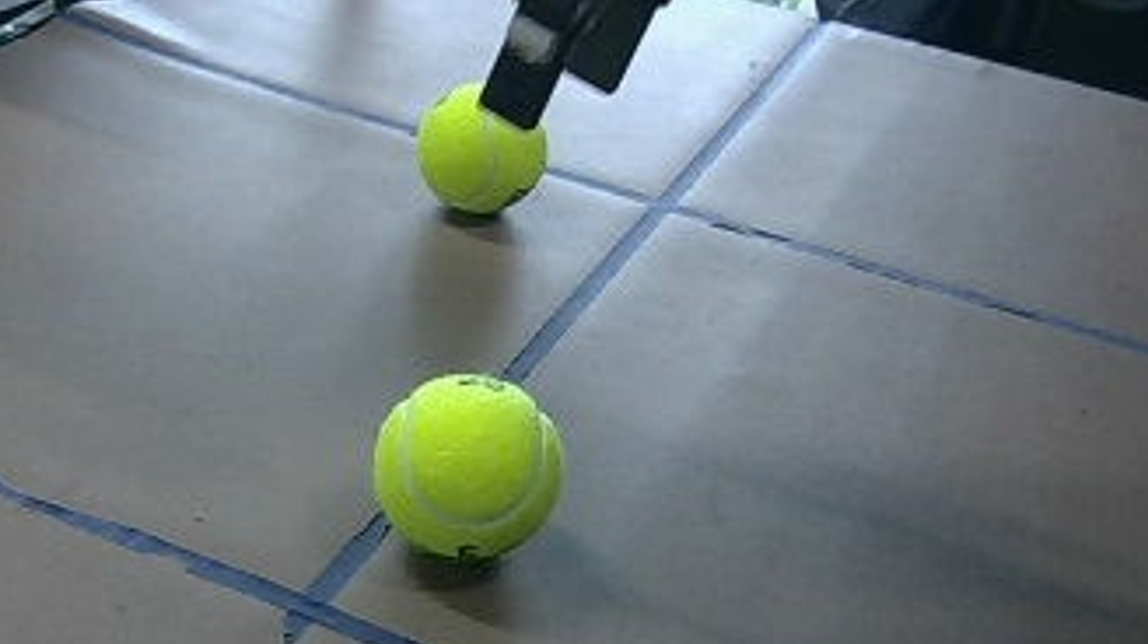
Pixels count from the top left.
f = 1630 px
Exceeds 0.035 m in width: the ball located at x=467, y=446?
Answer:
Yes.
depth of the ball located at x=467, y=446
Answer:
56.2 cm.
